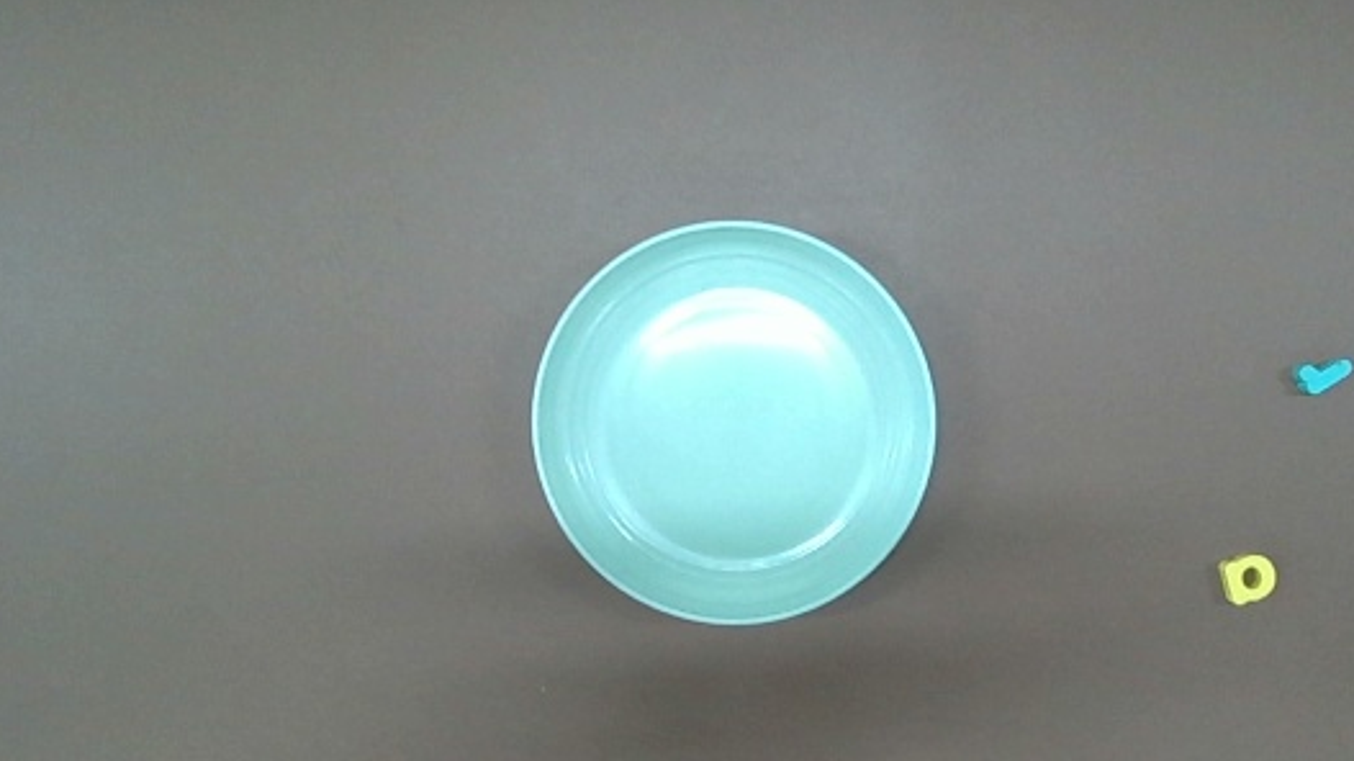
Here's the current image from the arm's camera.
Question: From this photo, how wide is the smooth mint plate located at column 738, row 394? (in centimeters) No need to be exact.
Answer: 20 centimeters

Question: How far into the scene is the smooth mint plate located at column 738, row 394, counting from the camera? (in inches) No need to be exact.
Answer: 20 inches

